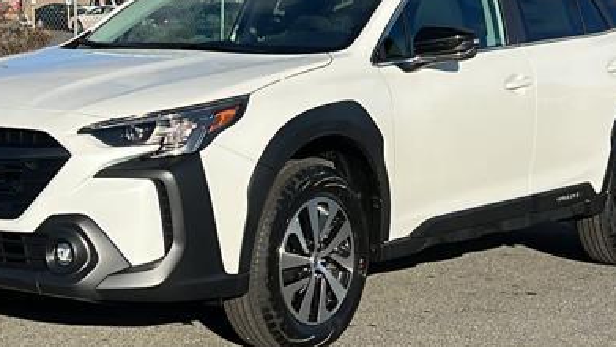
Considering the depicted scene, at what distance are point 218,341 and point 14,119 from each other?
1486 millimetres

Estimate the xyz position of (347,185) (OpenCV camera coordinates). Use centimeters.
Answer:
(18, 5, 539)

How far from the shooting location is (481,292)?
666 centimetres

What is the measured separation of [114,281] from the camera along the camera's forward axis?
15.2 ft

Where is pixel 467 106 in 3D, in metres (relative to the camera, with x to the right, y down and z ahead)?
(0.79, -0.33, 5.96)

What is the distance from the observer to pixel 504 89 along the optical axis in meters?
6.20

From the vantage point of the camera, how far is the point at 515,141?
20.7 ft

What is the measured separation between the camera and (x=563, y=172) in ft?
21.9

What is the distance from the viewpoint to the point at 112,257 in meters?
4.61

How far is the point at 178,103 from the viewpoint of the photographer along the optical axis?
4712 mm

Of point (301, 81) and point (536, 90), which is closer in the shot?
point (301, 81)

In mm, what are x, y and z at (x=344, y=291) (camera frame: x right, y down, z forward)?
(164, 533, 5441)

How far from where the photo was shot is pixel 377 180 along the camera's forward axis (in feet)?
18.1

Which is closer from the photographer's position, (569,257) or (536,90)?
(536,90)

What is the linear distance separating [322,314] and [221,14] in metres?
1.70

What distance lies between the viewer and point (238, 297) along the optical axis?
4.98m

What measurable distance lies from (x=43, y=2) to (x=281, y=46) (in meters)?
57.1

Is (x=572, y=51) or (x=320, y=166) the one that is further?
(x=572, y=51)

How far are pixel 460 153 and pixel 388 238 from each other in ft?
2.03

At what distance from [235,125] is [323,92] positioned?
578 mm

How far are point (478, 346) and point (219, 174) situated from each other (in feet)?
5.48

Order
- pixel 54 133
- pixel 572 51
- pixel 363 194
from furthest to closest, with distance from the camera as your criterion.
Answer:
1. pixel 572 51
2. pixel 363 194
3. pixel 54 133

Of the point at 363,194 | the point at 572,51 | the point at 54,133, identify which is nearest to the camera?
the point at 54,133
